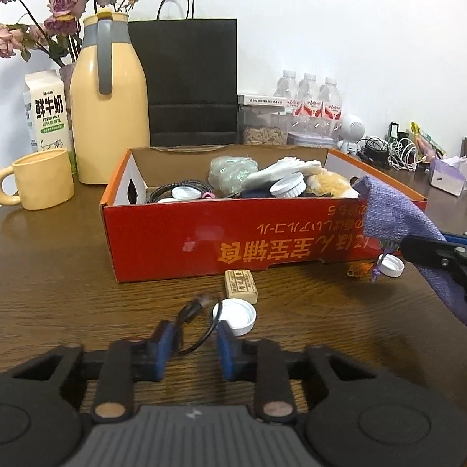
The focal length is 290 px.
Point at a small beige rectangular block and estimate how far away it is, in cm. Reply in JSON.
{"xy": [240, 284], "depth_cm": 21.9}
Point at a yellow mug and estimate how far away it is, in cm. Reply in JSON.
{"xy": [44, 179], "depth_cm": 37.2}
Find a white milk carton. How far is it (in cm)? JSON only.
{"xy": [44, 90], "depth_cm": 42.9}
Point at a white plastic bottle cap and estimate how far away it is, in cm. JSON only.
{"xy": [291, 186], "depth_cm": 28.6}
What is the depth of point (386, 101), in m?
0.660
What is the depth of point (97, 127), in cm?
41.2
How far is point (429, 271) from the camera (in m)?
0.147
